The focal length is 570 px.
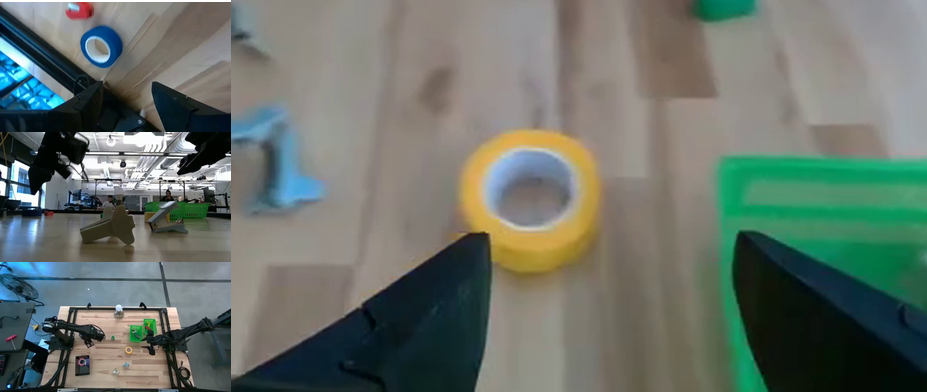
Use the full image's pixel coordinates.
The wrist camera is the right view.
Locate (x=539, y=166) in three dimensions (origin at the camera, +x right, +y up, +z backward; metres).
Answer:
(-0.019, 0.014, -0.273)

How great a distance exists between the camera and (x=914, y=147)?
0.301 meters

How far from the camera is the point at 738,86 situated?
318mm

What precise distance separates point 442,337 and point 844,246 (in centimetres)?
22.6

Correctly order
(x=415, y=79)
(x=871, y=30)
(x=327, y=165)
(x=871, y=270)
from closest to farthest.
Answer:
(x=871, y=270) → (x=327, y=165) → (x=415, y=79) → (x=871, y=30)

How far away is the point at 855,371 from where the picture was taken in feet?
0.234

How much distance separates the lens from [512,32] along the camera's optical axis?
1.093 ft

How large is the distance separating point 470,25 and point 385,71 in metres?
0.057

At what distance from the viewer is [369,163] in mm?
287

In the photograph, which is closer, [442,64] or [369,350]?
[369,350]

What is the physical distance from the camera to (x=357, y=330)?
0.223 feet

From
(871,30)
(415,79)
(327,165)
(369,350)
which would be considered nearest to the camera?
(369,350)

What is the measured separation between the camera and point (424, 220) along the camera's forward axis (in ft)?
0.895

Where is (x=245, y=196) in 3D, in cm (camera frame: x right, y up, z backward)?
(-16.2, 0.0, -27.5)

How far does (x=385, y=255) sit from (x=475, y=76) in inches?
4.40

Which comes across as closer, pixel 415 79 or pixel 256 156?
pixel 256 156

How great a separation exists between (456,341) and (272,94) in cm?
27.9

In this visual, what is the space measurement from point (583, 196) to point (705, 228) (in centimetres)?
6.4

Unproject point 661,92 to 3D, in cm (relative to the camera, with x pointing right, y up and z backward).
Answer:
(4.5, 5.7, -31.4)

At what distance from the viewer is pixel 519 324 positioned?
25.1 centimetres

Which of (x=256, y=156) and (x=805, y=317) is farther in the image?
(x=256, y=156)

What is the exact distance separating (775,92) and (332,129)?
0.789 ft

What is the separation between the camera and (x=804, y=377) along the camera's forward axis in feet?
0.275
